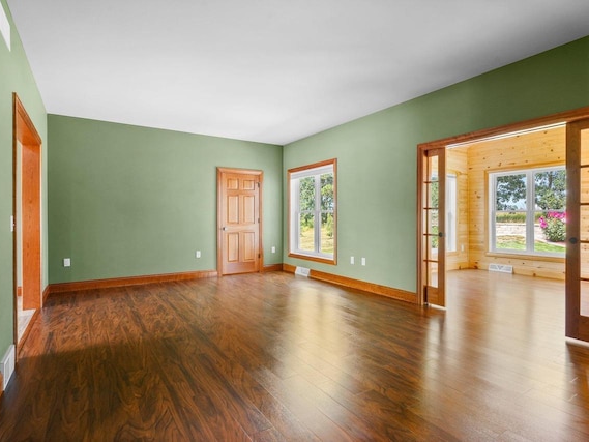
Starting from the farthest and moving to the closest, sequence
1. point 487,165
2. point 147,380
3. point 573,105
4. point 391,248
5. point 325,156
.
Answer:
1. point 487,165
2. point 325,156
3. point 391,248
4. point 573,105
5. point 147,380

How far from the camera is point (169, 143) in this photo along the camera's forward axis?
6055mm

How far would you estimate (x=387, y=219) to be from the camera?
15.8 ft

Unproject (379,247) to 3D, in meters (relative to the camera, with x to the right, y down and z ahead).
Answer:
(1.25, 0.40, 4.95)

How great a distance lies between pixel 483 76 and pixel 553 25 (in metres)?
0.93

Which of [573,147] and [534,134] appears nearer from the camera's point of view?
[573,147]

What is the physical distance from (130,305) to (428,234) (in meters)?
3.90

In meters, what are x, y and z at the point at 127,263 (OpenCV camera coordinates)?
(-2.73, 0.70, 5.68)

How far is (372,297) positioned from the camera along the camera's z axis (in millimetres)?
4715

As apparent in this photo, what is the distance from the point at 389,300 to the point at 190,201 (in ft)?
12.7

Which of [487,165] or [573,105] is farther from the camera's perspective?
[487,165]

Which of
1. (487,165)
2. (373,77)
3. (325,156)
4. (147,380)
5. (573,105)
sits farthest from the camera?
(487,165)

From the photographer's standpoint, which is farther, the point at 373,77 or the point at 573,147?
the point at 373,77

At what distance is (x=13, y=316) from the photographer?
8.88 ft

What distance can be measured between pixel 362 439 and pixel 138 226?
513 cm

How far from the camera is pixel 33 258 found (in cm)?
424

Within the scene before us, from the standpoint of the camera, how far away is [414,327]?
3.41 m

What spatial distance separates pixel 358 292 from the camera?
16.6 ft

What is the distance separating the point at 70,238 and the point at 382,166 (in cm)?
480

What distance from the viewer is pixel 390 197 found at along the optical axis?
4.78 meters

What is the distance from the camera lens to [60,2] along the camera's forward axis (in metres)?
2.54

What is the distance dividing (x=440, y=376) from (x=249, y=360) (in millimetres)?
1409

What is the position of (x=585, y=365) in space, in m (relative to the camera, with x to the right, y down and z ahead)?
(2.20, 1.10, 2.49)
